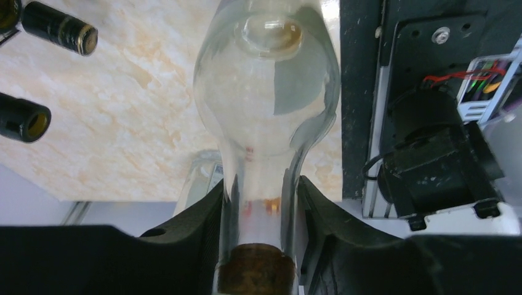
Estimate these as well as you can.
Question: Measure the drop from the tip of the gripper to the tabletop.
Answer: About 18.0 centimetres.

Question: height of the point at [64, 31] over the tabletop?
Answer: About 6.5 centimetres.

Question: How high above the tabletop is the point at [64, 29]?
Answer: About 6.4 centimetres.

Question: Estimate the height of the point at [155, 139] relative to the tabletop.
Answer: About 0.0 centimetres.

